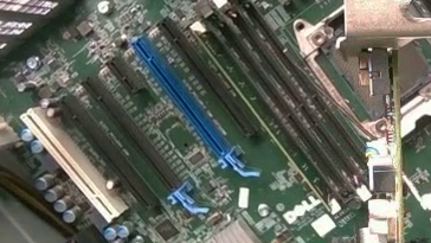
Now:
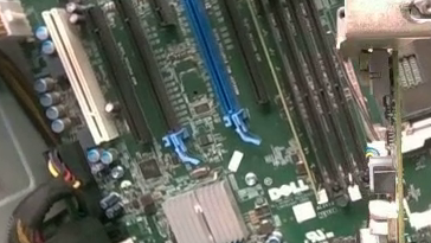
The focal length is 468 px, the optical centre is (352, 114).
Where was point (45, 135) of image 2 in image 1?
[60, 228]
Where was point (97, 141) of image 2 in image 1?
[109, 219]
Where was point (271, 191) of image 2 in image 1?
[286, 215]
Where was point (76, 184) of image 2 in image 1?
out of view
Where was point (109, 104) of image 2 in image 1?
[109, 182]
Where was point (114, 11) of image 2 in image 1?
[86, 93]
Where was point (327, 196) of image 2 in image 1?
[339, 204]
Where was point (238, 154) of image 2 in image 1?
[244, 190]
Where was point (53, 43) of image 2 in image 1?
[40, 141]
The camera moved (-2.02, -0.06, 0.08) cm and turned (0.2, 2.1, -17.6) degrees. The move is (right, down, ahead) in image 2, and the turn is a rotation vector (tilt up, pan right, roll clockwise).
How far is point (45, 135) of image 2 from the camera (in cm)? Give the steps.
Same point in image 1: (60, 228)
Lens distortion: too large to triangulate
Depth by eye ~ 29.7 cm
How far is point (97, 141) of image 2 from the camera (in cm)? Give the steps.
Same point in image 1: (109, 219)
Lens distortion: small
Without the rotation = (109, 219) rotated by (-0.2, -2.1, 17.6) degrees = (66, 140)
Disparity in x = 66 - 97 = -31 px
Pixels from centre = 66 - 352 = -286 px
Depth = (focal length * move right - pixels from centre * move ahead) / disparity = (468 * (-2.02) - (-286) * 0.08) / (-31) = (-945.36 - (-22.88)) / (-31) = -922.48 / (-31) = 29.8 cm
